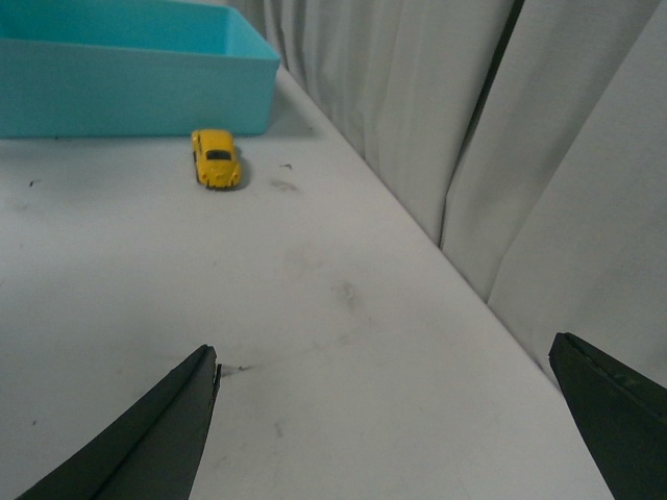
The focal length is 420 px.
### How far into the scene is the spot at pixel <491, 145>, counting from the camera? Round it. Tell me briefly.
Estimated at 33 centimeters.

### How far away from the viewer does the spot at pixel <487, 305> sit? Round it. Tell me briefly.
Roughly 40 centimeters from the viewpoint.

### Taking the spot at pixel <233, 405> as the closer one, how much farther is the spot at pixel <419, 68>? Round it. Tell me briefly.
Roughly 11 centimeters farther from the camera.

